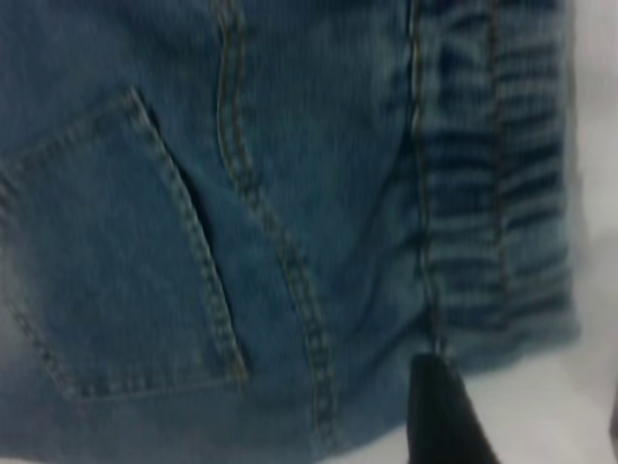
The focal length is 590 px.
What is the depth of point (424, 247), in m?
0.18
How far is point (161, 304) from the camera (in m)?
0.25
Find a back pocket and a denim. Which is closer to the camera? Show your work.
Back pocket: at (112, 289), depth ≈ 26.5 cm
Denim: at (266, 200), depth ≈ 20.6 cm
Comparison: 20.6 < 26.5
Closer: denim
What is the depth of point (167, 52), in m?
0.22
